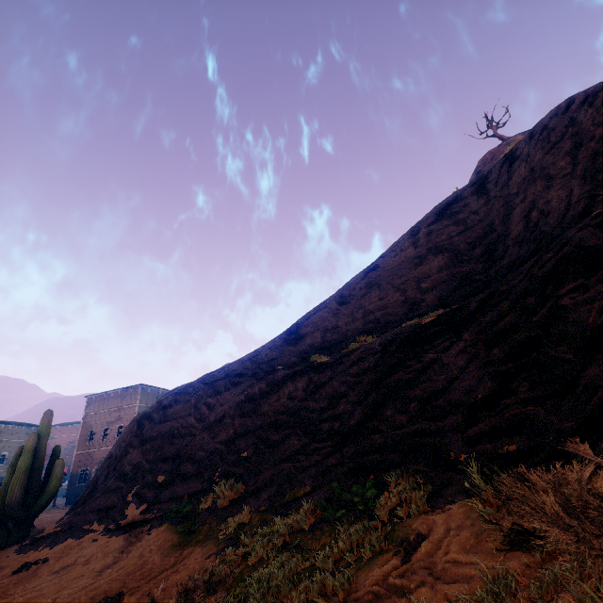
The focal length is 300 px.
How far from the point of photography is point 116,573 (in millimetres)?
5441

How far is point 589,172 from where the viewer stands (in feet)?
24.6

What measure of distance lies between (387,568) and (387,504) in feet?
5.39

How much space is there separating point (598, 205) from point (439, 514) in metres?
7.46

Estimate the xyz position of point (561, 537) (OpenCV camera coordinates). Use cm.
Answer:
(133, 120, 154)

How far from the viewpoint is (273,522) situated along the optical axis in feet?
17.0

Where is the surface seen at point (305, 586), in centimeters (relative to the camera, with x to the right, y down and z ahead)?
(4, 289, 306)

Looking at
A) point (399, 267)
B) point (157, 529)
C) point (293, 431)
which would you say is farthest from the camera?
point (399, 267)

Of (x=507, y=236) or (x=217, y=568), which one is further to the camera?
(x=507, y=236)

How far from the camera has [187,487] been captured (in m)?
8.51

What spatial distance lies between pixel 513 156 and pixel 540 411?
11699 millimetres

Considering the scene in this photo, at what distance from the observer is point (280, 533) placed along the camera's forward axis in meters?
4.68

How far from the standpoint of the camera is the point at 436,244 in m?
13.0

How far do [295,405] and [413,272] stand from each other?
7.65 metres

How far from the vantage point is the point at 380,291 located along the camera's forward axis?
46.0 feet

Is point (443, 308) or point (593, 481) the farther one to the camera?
point (443, 308)

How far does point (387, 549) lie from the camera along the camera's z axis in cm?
316

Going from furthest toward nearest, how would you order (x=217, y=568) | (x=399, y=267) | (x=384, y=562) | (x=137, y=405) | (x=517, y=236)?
(x=137, y=405) > (x=399, y=267) > (x=517, y=236) > (x=217, y=568) > (x=384, y=562)

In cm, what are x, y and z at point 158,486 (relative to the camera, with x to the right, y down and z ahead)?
(-431, 559, 911)

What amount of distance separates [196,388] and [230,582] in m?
11.4

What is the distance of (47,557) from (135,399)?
29720 mm

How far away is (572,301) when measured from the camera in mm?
4699
